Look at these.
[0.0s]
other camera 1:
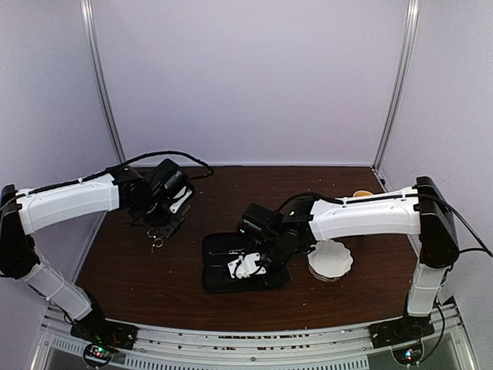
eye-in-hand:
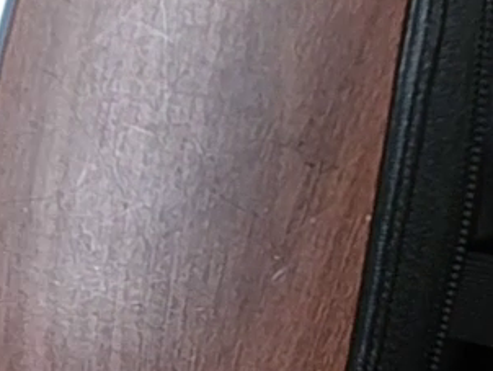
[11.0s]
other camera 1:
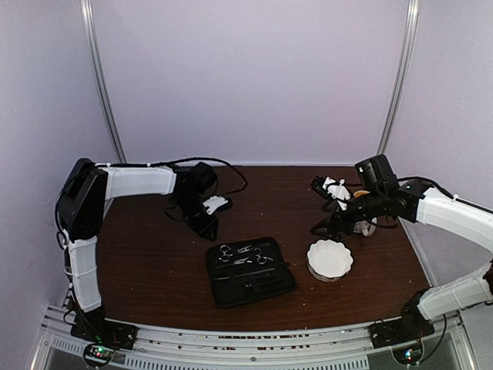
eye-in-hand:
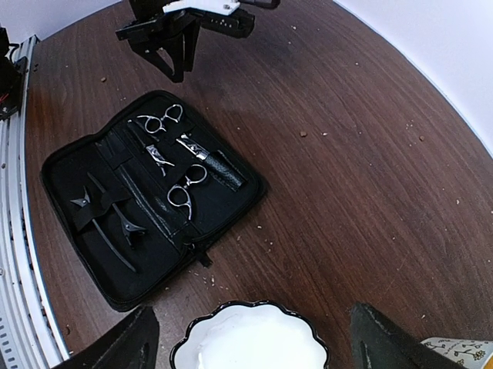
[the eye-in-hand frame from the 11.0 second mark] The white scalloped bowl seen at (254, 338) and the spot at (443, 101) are forty-nine centimetres apart.
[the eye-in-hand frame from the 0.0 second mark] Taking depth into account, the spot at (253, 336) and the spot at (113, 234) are five centimetres apart.
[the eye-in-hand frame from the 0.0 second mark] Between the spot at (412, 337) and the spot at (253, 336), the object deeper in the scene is the spot at (253, 336).
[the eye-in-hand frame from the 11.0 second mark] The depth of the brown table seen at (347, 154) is thirty-two centimetres.
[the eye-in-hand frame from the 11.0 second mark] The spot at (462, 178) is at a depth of thirty-one centimetres.
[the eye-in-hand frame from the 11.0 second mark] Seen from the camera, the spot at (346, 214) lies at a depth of twenty-nine centimetres.
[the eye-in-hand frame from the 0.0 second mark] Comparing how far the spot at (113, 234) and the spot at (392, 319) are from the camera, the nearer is the spot at (392, 319).
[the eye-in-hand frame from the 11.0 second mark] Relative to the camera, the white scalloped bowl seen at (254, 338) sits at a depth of twenty-one centimetres.
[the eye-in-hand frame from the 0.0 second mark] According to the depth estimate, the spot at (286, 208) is fourteen centimetres from the camera.
